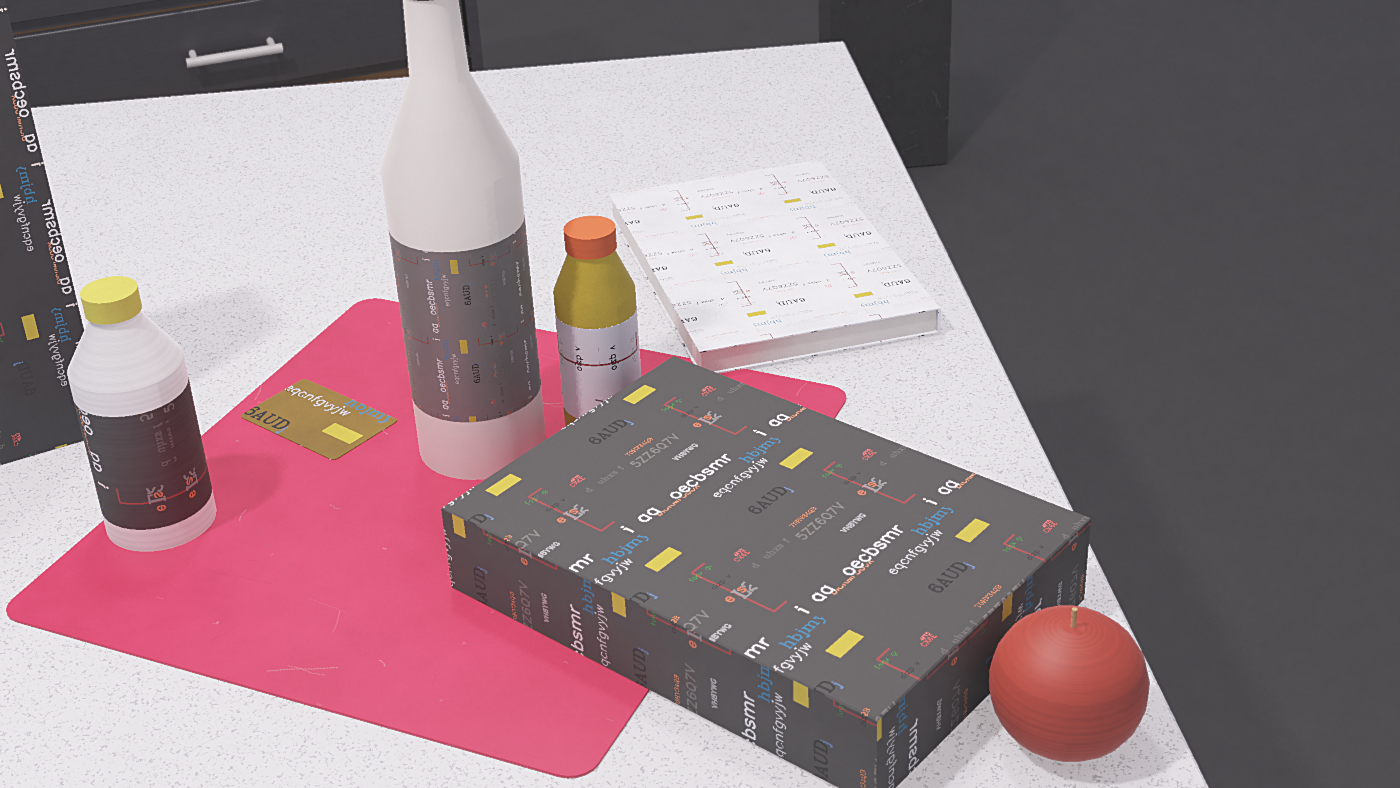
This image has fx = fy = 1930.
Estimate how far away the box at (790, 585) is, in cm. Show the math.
Physical size ≈ 28.3 cm
Endpoints: (499, 471), (990, 663)
Apparent size = √((990 − 499)² + (663 − 471)²) = 527 px
Distance from the camera = focal length × physical size / apparent size = 1930 × 28.3 / 527 = 103.6 cm
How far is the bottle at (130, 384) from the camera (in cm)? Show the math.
Physical size ≈ 15.7 cm
Endpoints: (104, 278), (171, 547)
Apparent size = √((171 − 104)² + (547 − 278)²) = 277 px
Distance from the camera = focal length × physical size / apparent size = 1930 × 15.7 / 277 = 109.4 cm
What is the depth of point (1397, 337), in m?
2.495
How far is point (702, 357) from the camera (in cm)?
120.9
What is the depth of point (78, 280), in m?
1.360
